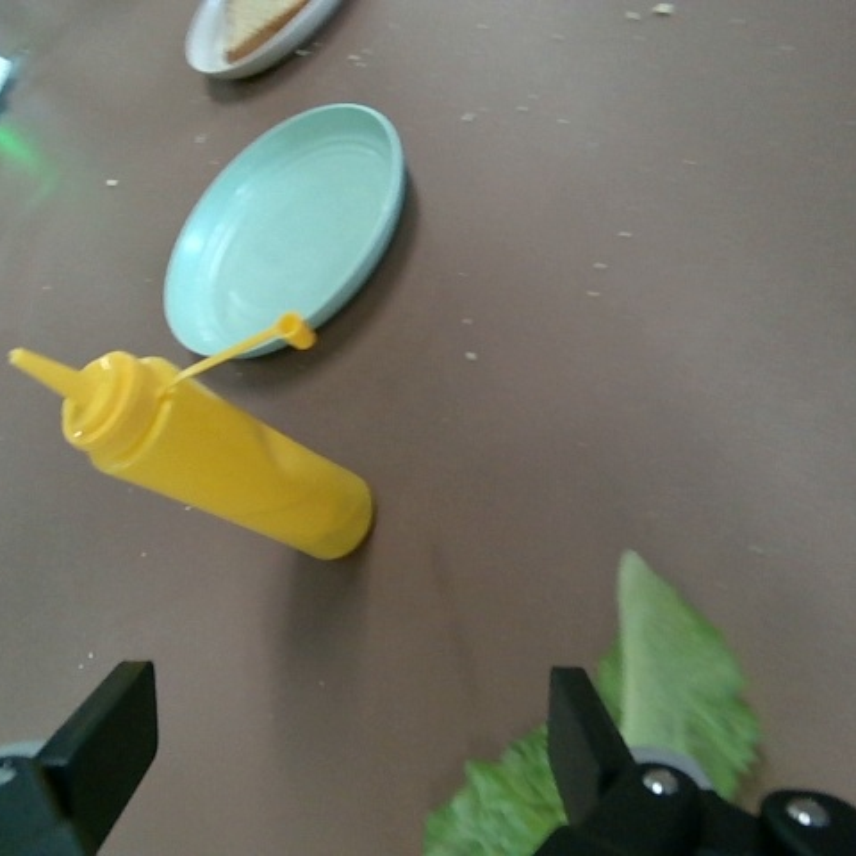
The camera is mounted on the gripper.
Query: With respect to the camera, is the yellow bottle moved farther or closer when it's brought to the plate located at (289,230)?
A. farther
B. closer
Result: A
Query: To avoid the plate located at (289,230), does the gripper go right or left?
A. left
B. right
Result: B
Query: Is the gripper horizontally offset to the right of the yellow bottle?
A. Yes
B. No
Result: A
Query: Toward the plate located at (289,230), does the yellow bottle need to move up or down in the image?
A. down
B. up
Result: B
